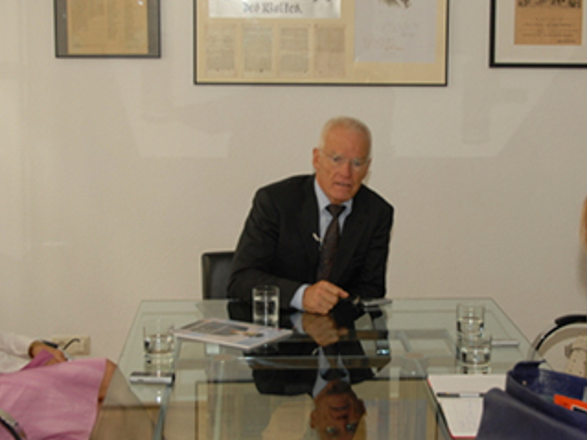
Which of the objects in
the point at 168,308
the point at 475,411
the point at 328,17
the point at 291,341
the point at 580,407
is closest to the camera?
the point at 580,407

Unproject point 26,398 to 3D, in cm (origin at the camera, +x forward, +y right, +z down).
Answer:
(244, -75, 50)

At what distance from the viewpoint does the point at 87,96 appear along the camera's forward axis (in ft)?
11.7

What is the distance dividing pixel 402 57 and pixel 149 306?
155cm

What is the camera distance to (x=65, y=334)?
371 centimetres

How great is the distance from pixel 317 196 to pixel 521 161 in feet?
3.72

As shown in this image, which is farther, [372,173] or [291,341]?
[372,173]

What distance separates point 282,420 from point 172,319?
0.81 meters

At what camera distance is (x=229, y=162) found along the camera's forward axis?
3603mm

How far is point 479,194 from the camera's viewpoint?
362 centimetres

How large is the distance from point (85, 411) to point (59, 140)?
1.47 metres

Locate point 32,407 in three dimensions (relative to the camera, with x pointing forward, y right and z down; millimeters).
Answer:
(2430, -728, 524)

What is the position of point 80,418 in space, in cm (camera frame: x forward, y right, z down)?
(244, -60, 56)

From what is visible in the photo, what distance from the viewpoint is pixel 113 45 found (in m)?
3.51

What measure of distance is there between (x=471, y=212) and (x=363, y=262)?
90cm

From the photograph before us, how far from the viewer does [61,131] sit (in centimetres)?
357

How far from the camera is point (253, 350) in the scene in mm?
2199

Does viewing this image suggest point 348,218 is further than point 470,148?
No

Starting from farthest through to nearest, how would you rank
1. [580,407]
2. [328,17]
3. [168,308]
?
[328,17] > [168,308] > [580,407]

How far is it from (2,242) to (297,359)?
6.45 feet

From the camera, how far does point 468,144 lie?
3.58m

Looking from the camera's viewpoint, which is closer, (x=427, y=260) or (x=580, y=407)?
(x=580, y=407)

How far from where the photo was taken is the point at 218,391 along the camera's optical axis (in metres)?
1.98
